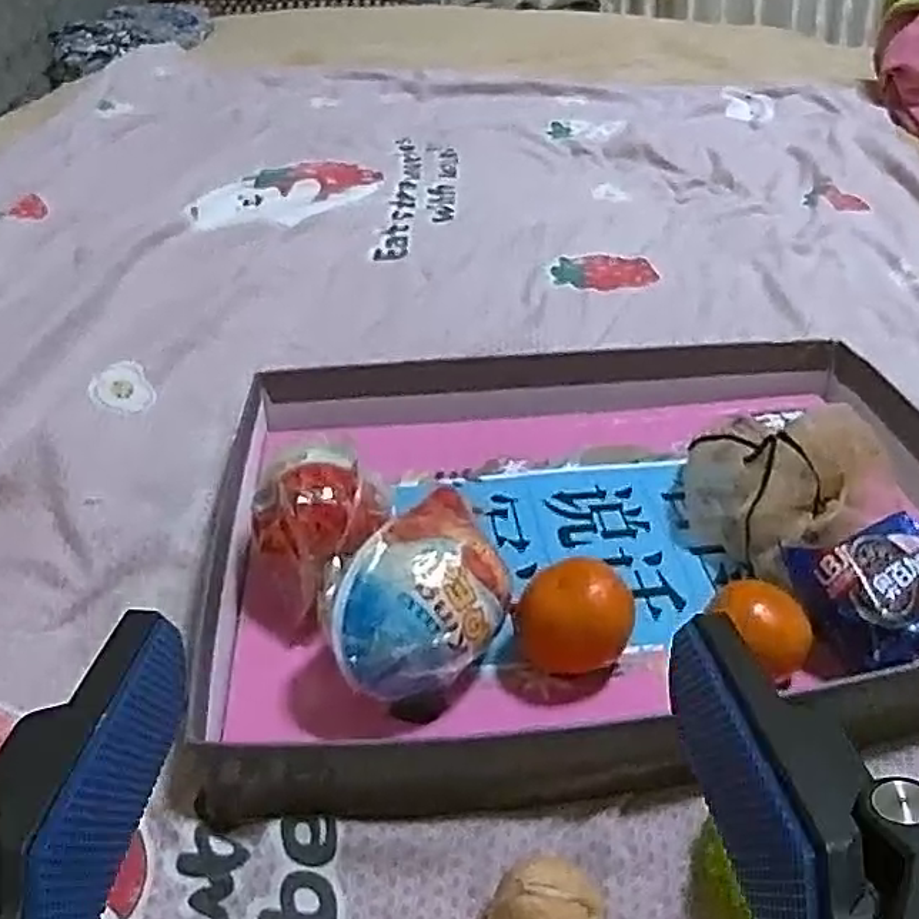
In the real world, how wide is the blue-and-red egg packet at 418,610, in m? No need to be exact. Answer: ~0.06 metres.
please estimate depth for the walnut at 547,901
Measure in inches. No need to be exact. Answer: ~8 inches.
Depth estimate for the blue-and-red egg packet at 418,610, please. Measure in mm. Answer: ~252 millimetres.
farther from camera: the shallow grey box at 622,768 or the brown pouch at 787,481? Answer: The brown pouch.
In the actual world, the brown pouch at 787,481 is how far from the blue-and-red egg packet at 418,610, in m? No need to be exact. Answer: ~0.15 metres.
